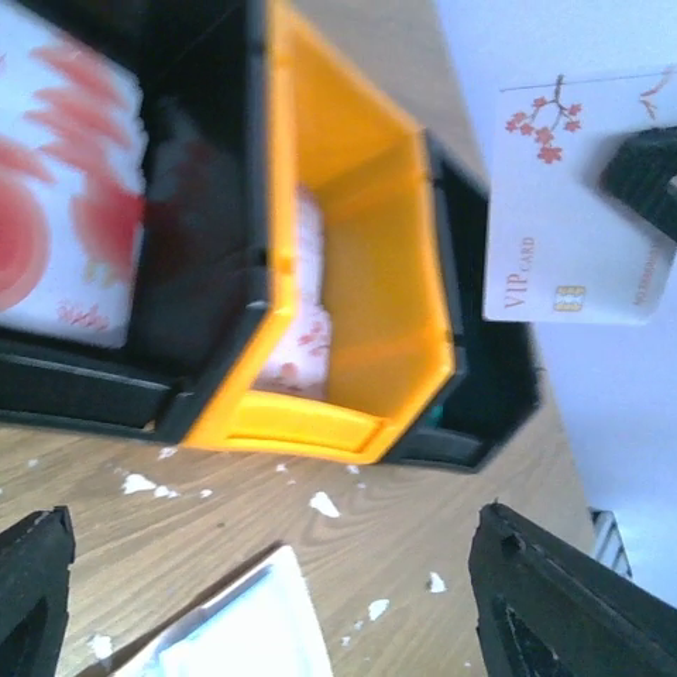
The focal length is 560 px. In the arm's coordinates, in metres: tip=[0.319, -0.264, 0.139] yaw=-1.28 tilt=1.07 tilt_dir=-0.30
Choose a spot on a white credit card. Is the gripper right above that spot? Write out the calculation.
White credit card: pixel (573, 257)
Going straight down, the gripper lands at: (1, 552)
Offset right in the image ≈ 0.112 m
Offset up in the image ≈ 0.089 m
Image right, in the arm's axes = (cos(yaw), sin(yaw)) = (cos(-1.28), sin(-1.28)) = (0.287, -0.958)
Image up, in the arm's axes = (-sin(yaw), cos(yaw)) = (0.958, 0.287)
Move = offset right × image right + offset up × image up = 0.112 × (0.287, -0.958) + 0.089 × (0.958, 0.287) = (0.117, -0.082) m
New position = tip + move = (0.319, -0.264) + (0.117, -0.082) = (0.436, -0.346) m
Length of the move = √(0.117² + (-0.082)²) = 0.143 m
Lined up (within 0.02 m)? 0.143 ≥ 0.02, so no
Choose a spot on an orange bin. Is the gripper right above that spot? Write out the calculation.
Orange bin: pixel (342, 140)
Going straight down, the gripper lands at: (1, 552)
Offset right in the image ≈ 0.133 m
Offset up in the image ≈ 0.215 m
Image right, in the arm's axes = (cos(yaw), sin(yaw)) = (cos(-1.28), sin(-1.28)) = (0.287, -0.958)
Image up, in the arm's axes = (-sin(yaw), cos(yaw)) = (0.958, 0.287)
Move = offset right × image right + offset up × image up = 0.133 × (0.287, -0.958) + 0.215 × (0.958, 0.287) = (0.244, -0.066) m
New position = tip + move = (0.319, -0.264) + (0.244, -0.066) = (0.563, -0.330) m
Length of the move = √(0.244² + (-0.066)²) = 0.253 m
Lined up (within 0.02 m)? 0.253 ≥ 0.02, so no
